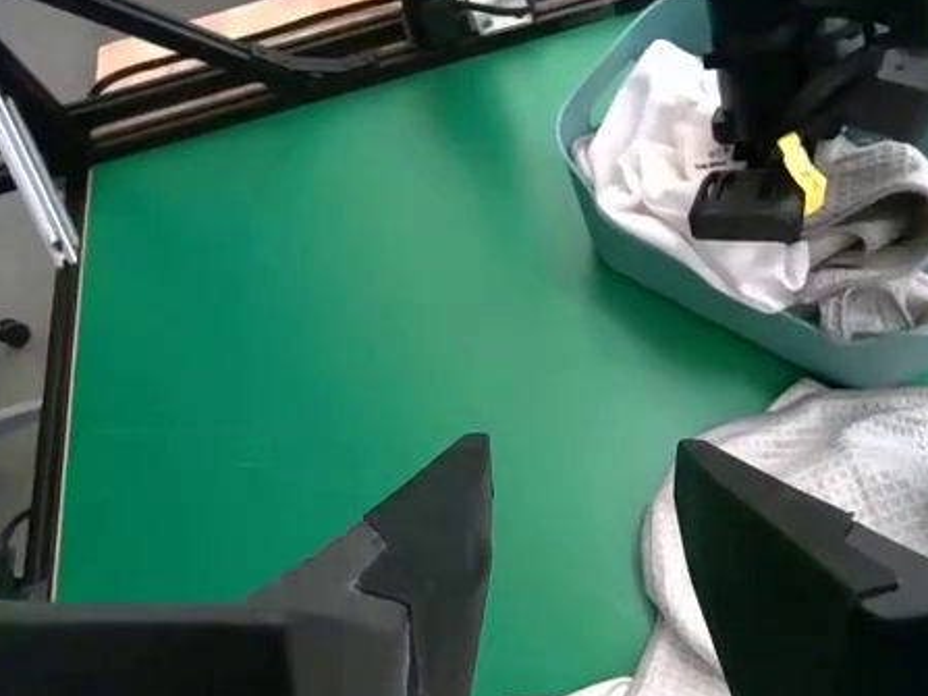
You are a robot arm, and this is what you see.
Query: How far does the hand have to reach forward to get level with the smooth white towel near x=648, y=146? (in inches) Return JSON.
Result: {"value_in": 13.7}
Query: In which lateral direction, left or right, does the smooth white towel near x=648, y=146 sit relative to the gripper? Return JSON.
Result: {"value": "right"}
